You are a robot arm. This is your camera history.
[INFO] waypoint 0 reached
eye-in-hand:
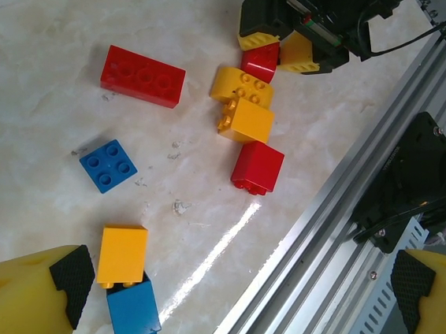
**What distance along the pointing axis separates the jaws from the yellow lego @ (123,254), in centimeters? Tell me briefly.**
Still 9.9 centimeters.

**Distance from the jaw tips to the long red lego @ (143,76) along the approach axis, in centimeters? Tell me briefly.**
Something like 18.7 centimeters.

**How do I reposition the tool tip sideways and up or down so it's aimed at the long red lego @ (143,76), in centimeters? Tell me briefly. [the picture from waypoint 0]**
That's 8.3 centimeters to the left and 1.4 centimeters up.

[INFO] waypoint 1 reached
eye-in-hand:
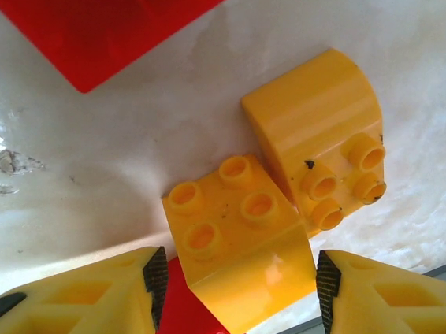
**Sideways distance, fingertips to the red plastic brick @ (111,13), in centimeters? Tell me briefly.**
It's 1.9 centimeters to the left.

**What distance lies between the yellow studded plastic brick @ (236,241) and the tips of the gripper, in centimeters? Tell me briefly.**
Something like 2.0 centimeters.

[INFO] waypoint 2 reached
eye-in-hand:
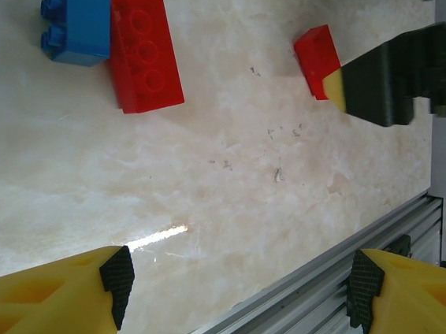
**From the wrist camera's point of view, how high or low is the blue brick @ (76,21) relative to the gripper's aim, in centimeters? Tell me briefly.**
Target offset 6.3 centimeters up.

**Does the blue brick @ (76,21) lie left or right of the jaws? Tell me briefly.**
My answer: left.

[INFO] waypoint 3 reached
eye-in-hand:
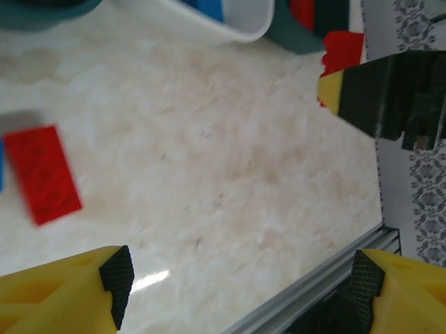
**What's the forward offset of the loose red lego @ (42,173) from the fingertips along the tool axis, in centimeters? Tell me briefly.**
It's 10.8 centimeters.

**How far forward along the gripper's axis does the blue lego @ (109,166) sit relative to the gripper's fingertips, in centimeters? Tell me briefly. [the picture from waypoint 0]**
I'd say 14.0 centimeters.

